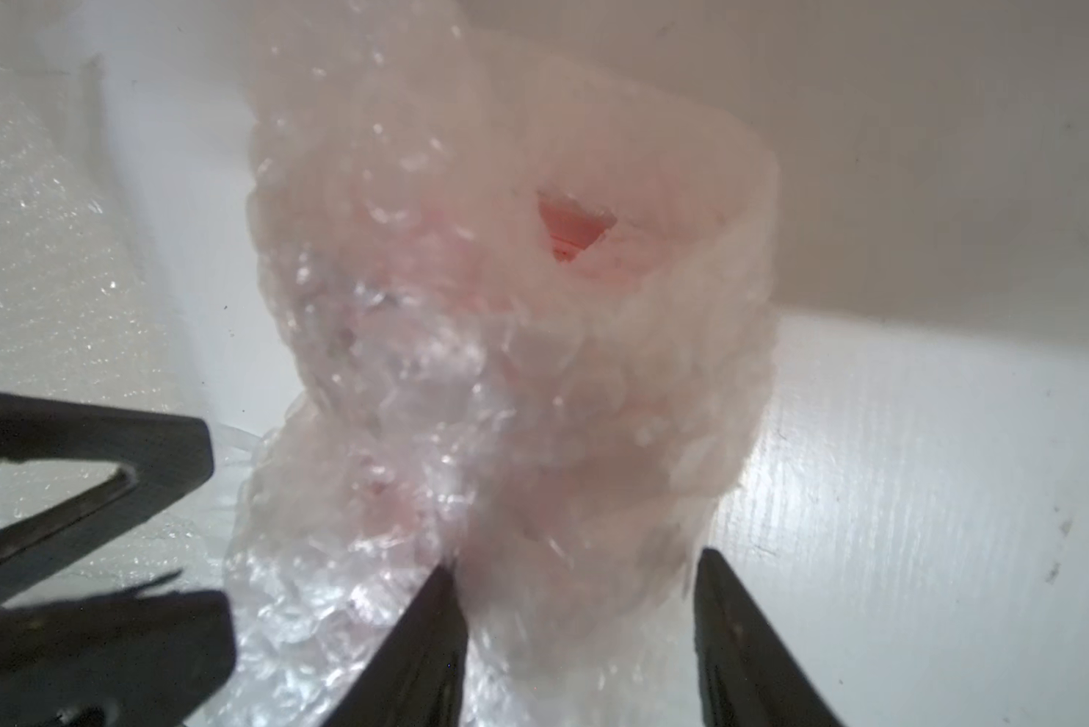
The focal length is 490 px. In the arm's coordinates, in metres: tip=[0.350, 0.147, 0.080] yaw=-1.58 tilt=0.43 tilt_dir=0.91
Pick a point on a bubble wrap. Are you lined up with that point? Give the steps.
Bubble wrap: at (1, 292)
Where the gripper would land: (643, 429)
Offset right in the image ≈ -0.362 m
Offset up in the image ≈ 0.018 m
Image right, in the arm's axes = (cos(yaw), sin(yaw)) = (cos(-1.58), sin(-1.58)) = (-0.009, -1.000)
Image up, in the arm's axes = (-sin(yaw), cos(yaw)) = (1.000, -0.009)
Move = offset right · image right + offset up · image up = -0.362 · (-0.009, -1.000) + 0.018 · (1.000, -0.009) = (0.021, 0.362) m
Goal = tip + move = (0.350, 0.147) + (0.021, 0.362) = (0.371, 0.509) m
Distance to move = √(0.021² + 0.362²) = 0.363 m
Lined up (within 0.02 m)? 0.363 ≥ 0.02, so no
